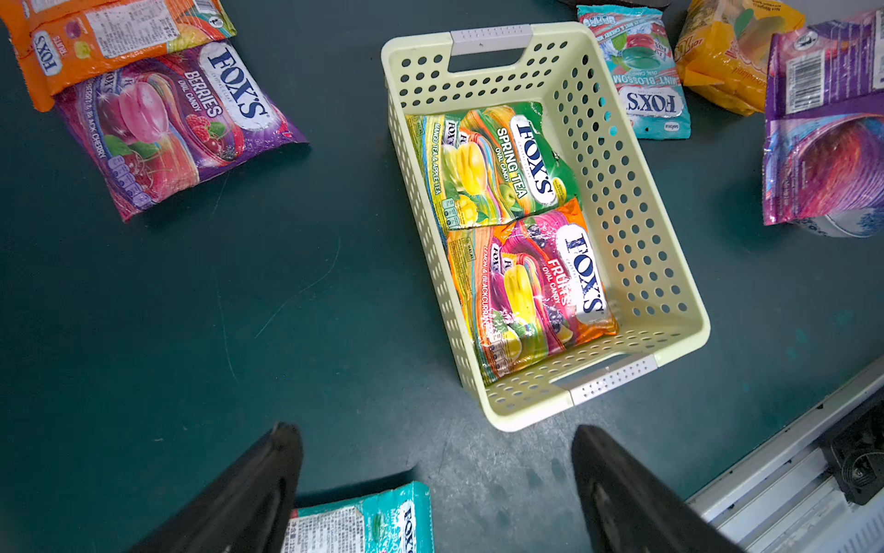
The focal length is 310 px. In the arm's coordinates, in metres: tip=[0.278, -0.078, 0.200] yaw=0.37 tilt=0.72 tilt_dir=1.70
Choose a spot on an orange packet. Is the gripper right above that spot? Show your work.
Orange packet: at (75, 39)
Spot straight below the gripper: (393, 379)
Gap right in the picture ≈ -0.268 m
Gap up in the picture ≈ 0.256 m
Picture right, in the arm's axes = (cos(yaw), sin(yaw)) = (cos(0.37), sin(0.37)) = (0.932, 0.362)
Picture up, in the arm's axes = (-sin(yaw), cos(yaw)) = (-0.362, 0.932)
Move = gap right × picture right + gap up × picture up = -0.268 × (0.932, 0.362) + 0.256 × (-0.362, 0.932) = (-0.342, 0.142) m
Goal = tip + move = (0.278, -0.078) + (-0.342, 0.142) = (-0.064, 0.064) m
Distance to move = √((-0.342)² + 0.142²) = 0.370 m
Lined up (within 0.02 m)? 0.370 ≥ 0.02, so no
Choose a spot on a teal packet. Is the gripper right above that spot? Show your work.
Teal packet: at (385, 523)
Spot straight below the gripper: (393, 379)
Gap right in the picture ≈ -0.005 m
Gap up in the picture ≈ -0.097 m
Picture right, in the arm's axes = (cos(yaw), sin(yaw)) = (cos(0.37), sin(0.37)) = (0.932, 0.362)
Picture up, in the arm's axes = (-sin(yaw), cos(yaw)) = (-0.362, 0.932)
Move = gap right × picture right + gap up × picture up = -0.005 × (0.932, 0.362) + (-0.097) × (-0.362, 0.932) = (0.030, -0.092) m
Goal = tip + move = (0.278, -0.078) + (0.030, -0.092) = (0.308, -0.170) m
Distance to move = √(0.030² + (-0.092)²) = 0.097 m
Lined up (within 0.02 m)? 0.097 ≥ 0.02, so no
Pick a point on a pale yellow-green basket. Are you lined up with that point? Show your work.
Pale yellow-green basket: at (560, 75)
Spot straight below the gripper: (393, 379)
Gap right in the picture ≈ 0.168 m
Gap up in the picture ≈ 0.291 m
Picture right, in the arm's axes = (cos(yaw), sin(yaw)) = (cos(0.37), sin(0.37)) = (0.932, 0.362)
Picture up, in the arm's axes = (-sin(yaw), cos(yaw)) = (-0.362, 0.932)
Move = gap right × picture right + gap up × picture up = 0.168 × (0.932, 0.362) + 0.291 × (-0.362, 0.932) = (0.051, 0.332) m
Goal = tip + move = (0.278, -0.078) + (0.051, 0.332) = (0.329, 0.254) m
Distance to move = √(0.051² + 0.332²) = 0.336 m
Lined up (within 0.02 m)? 0.336 ≥ 0.02, so no
